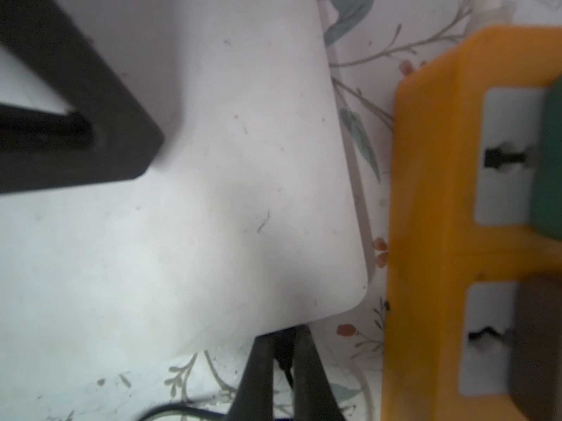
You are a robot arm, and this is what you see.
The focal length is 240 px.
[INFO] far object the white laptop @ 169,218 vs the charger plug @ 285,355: The charger plug.
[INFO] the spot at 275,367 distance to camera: 4.0 inches.
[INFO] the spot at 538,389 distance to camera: 2.4 inches.
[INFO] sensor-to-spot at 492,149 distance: 2.4 inches.
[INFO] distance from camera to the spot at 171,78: 2.8 inches.
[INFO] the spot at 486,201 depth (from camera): 2.5 inches.
